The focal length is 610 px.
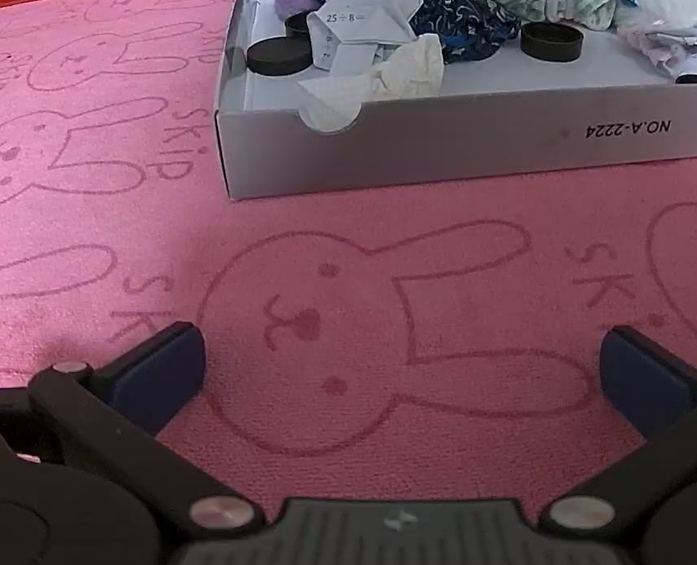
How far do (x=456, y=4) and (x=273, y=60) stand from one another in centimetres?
9.5

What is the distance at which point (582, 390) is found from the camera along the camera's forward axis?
0.149 meters

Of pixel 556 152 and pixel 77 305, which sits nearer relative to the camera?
pixel 77 305

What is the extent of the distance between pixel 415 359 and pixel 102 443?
9.7cm

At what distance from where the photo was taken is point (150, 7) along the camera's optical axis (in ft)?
1.237

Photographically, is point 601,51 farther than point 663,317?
Yes

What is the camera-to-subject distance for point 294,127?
190 mm

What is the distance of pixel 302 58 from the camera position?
0.275 m

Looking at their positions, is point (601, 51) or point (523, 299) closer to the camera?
point (523, 299)

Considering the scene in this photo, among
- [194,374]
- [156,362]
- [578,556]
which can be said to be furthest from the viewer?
[194,374]

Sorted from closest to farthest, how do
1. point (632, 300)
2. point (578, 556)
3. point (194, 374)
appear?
1. point (578, 556)
2. point (194, 374)
3. point (632, 300)

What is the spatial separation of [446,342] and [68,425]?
10.6 centimetres

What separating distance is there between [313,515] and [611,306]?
5.24 inches

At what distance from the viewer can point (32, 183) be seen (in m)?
0.225

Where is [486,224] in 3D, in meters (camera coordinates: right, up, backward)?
(0.045, 0.019, -0.197)

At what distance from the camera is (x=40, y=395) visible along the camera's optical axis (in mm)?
88

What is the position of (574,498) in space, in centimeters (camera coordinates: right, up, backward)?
(2.6, -2.6, -6.5)

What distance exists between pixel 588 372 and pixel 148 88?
0.239 metres

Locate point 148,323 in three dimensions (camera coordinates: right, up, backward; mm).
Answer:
(-59, -13, -172)

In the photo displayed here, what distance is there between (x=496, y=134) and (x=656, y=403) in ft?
0.389

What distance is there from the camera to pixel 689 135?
0.207 metres

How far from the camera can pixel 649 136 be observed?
20.5 cm

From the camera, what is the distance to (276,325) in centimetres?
17.0
